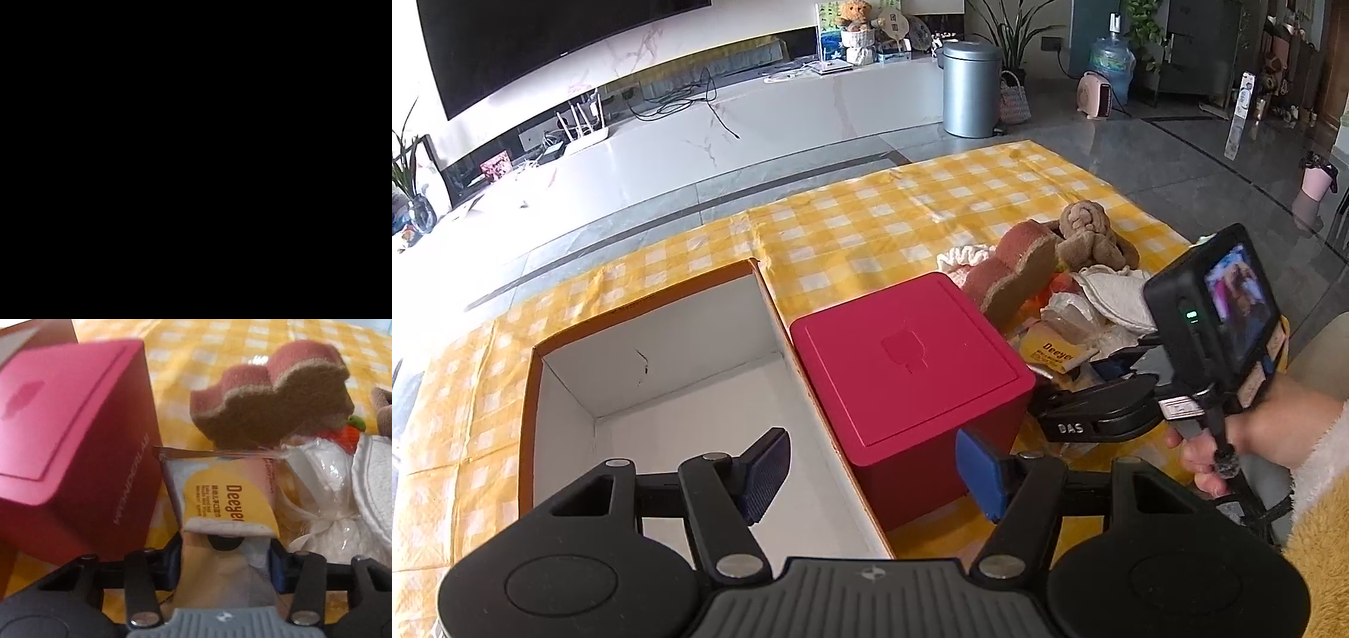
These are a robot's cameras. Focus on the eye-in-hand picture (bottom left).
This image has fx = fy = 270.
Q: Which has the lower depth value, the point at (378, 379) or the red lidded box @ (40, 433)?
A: The red lidded box @ (40, 433)
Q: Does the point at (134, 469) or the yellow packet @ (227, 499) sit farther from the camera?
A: The point at (134, 469)
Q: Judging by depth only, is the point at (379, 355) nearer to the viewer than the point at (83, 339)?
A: Yep
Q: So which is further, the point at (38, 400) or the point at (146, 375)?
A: The point at (146, 375)
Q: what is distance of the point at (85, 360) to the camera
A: 13.9cm
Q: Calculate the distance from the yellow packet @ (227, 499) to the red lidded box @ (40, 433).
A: 9.0cm
